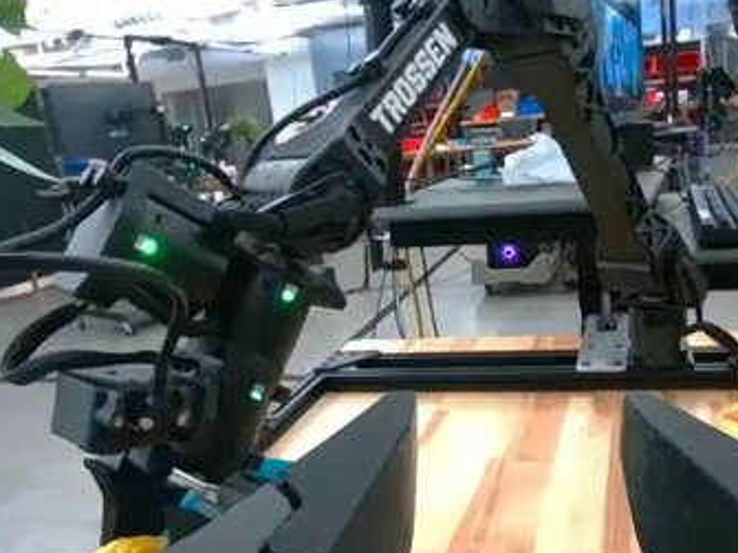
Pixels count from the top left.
Can you tell how far point (410, 34) is from the camera in centimeters? Format: JSON -> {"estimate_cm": 48.5}
Is point (150, 252) less than 20cm from the camera? Format: JSON -> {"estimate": false}
Which one is farther, camera-wise: point (551, 181) or point (316, 239)? Format: JSON -> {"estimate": "point (551, 181)"}
Is the camera closer to point (117, 9) than to point (318, 499)? Format: JSON -> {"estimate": false}
Tell me the distance between the camera and point (673, 488). (in centimeters) Format: JSON -> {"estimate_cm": 8.0}
Give the 3D distance separating point (551, 181) and point (150, 252). (in centimeters) Format: JSON -> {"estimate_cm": 100.5}
